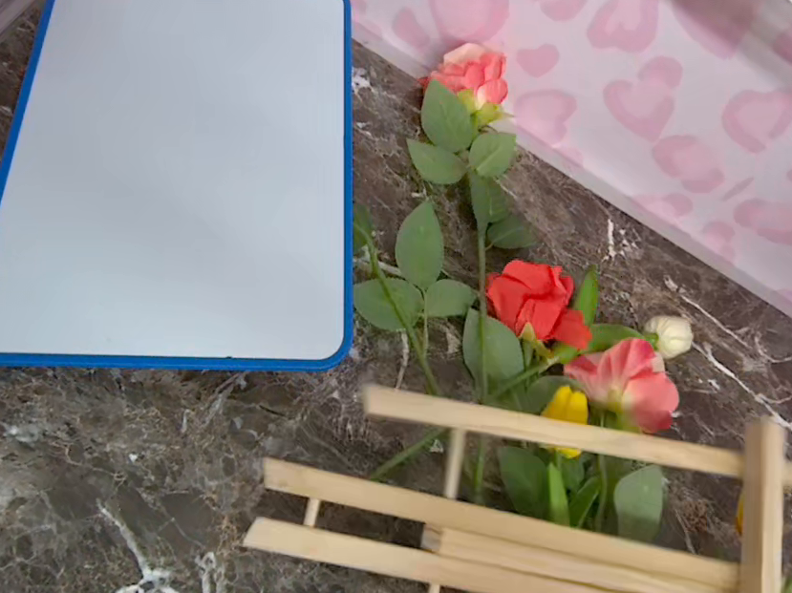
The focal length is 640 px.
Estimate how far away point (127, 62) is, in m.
0.44
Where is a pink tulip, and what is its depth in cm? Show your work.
Pixel: (621, 377)
Opposite edges: (600, 352), (670, 422)
Size in pixels = √((670 - 600)² + (422 - 352)²) = 99 px
True size ≈ 7.2 cm
Depth = focal length × true size / size in pixels = 640 × 7.2 / 99 = 46.5 cm
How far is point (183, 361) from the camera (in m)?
0.36
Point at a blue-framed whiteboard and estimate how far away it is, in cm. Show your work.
Pixel: (162, 249)
Opposite edges: (3, 157), (350, 163)
Size in pixels = √((350 - 3)² + (163 - 157)²) = 347 px
True size ≈ 21.1 cm
Depth = focal length × true size / size in pixels = 640 × 21.1 / 347 = 38.9 cm
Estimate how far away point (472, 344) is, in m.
0.47
